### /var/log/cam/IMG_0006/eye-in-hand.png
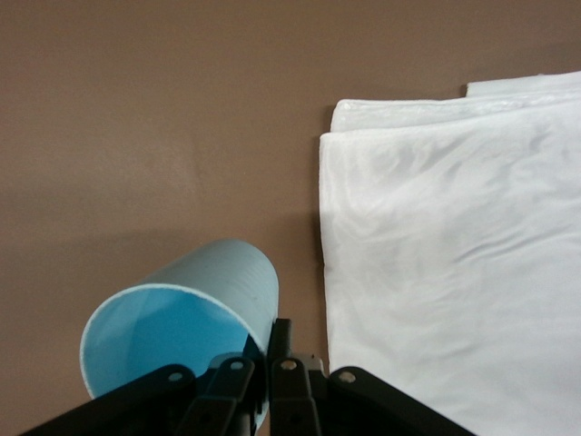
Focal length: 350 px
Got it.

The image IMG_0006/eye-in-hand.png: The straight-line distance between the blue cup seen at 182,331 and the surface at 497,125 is 29.6 centimeters.
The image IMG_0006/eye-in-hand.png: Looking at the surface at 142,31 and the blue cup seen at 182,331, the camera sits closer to the blue cup seen at 182,331.
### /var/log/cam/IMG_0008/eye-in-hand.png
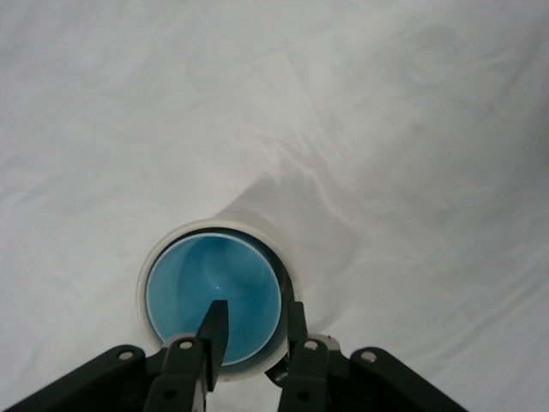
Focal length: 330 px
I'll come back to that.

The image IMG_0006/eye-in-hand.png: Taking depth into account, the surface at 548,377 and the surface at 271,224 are 30.3 centimeters apart.
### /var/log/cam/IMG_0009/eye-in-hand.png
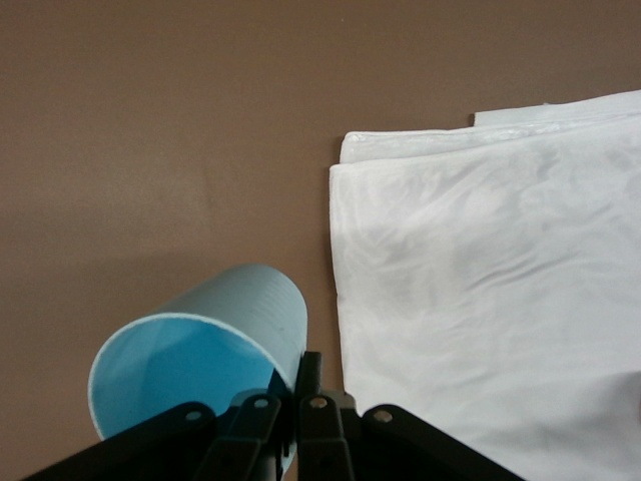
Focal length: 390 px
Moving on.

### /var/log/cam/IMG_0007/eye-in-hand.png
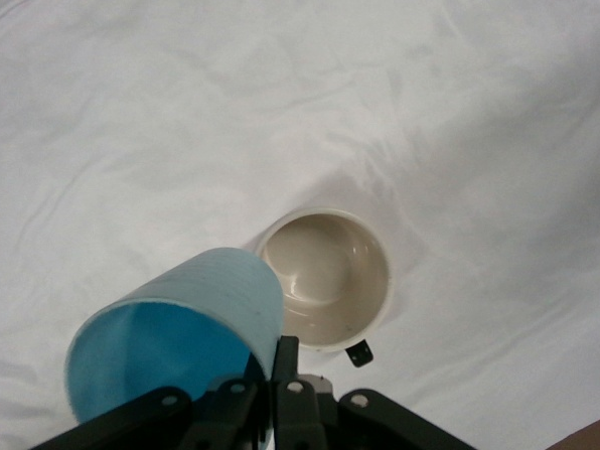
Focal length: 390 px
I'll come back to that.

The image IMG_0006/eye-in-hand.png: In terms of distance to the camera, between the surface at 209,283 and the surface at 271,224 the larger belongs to the surface at 271,224.
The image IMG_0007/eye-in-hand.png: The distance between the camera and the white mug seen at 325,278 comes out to 32.9 centimeters.
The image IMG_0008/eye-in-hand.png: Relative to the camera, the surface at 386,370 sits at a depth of 10.2 centimeters.
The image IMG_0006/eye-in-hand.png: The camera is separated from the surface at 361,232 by 31.3 centimeters.
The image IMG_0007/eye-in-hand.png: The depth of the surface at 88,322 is 13.1 centimeters.
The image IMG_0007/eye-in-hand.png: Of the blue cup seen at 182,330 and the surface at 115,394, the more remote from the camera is the blue cup seen at 182,330.
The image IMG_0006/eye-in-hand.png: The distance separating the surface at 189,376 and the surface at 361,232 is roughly 22.6 centimeters.
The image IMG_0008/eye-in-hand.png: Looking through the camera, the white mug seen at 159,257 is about 17.9 centimeters away.
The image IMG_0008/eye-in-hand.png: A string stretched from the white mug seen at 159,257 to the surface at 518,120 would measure 27.3 centimeters.
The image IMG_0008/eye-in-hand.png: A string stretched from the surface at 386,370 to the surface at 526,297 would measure 23.6 centimeters.
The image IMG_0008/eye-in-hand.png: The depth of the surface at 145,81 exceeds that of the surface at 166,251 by 6.9 centimeters.
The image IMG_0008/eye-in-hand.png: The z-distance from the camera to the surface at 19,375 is 28.3 centimeters.
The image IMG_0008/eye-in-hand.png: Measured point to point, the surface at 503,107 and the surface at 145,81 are 27.0 centimeters apart.
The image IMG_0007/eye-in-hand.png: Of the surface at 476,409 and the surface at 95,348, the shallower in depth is the surface at 95,348.
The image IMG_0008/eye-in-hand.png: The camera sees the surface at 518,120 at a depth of 24.9 centimeters.
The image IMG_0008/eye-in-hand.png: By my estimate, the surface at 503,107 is 24.8 centimeters from the camera.
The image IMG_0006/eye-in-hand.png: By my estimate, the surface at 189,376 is 11.1 centimeters from the camera.
